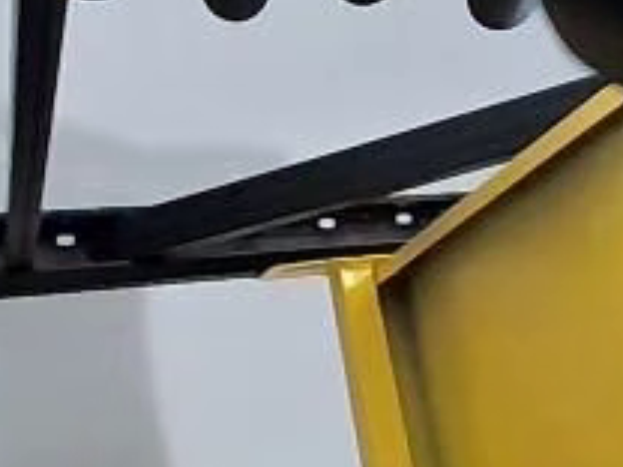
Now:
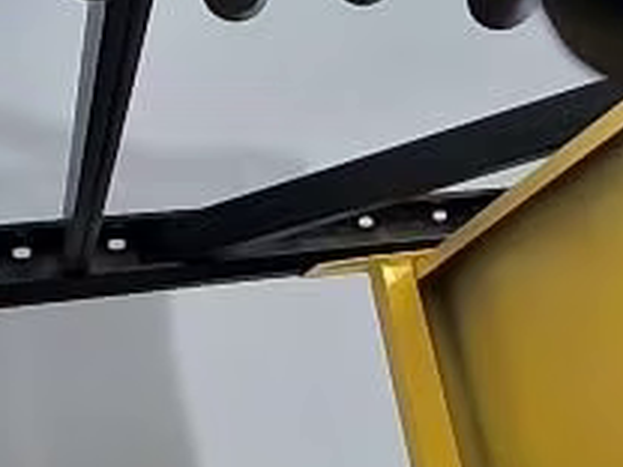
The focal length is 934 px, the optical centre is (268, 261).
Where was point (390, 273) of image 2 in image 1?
[349, 277]
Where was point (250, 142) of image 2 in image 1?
[222, 137]
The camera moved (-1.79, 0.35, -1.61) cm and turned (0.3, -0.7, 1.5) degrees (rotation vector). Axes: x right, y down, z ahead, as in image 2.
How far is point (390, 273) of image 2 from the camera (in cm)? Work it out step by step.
Same point in image 1: (349, 277)
Lens distortion: small
Without the rotation = (349, 277) rotated by (-0.3, 0.7, -1.5) degrees = (361, 280)
Disparity in x = 361 − 390 = -29 px
Pixels from centre = 361 − 268 = 93 px
Depth = (focal length × move right − pixels from centre × move ahead) / disparity = (934 × (-1.79) − 93 × (-1.61)) / (-29) = (-1671.86 − (-149.73)) / (-29) = -1522.13 / (-29) = 52.5 cm
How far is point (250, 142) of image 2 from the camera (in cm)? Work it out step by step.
Same point in image 1: (222, 137)
Lens distortion: small
Without the rotation = (222, 137) rotated by (-0.3, 0.7, -1.5) degrees = (230, 143)
Disparity in x = 230 − 250 = -20 px
Pixels from centre = 230 − 268 = -38 px
Depth = (focal length × move right − pixels from centre × move ahead) / disparity = (934 × (-1.79) − (-38) × (-1.61)) / (-20) = (-1671.86 − 61.18) / (-20) = -1733.04 / (-20) = 86.7 cm
